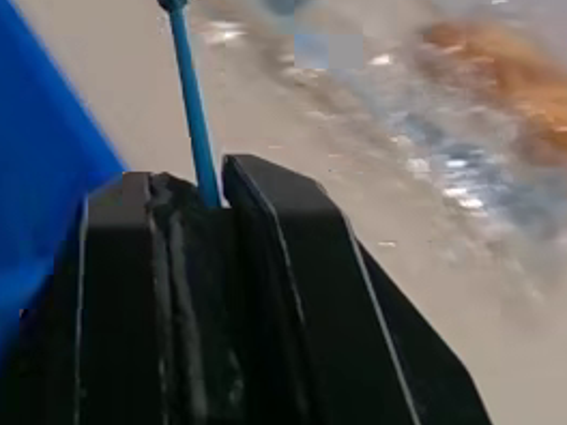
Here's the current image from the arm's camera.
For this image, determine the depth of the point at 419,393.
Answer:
6.5 centimetres
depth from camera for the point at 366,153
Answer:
49.2 centimetres
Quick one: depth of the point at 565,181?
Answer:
56.9 centimetres
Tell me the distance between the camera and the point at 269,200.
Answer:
7.6 centimetres
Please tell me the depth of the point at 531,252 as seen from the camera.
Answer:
50.7 centimetres
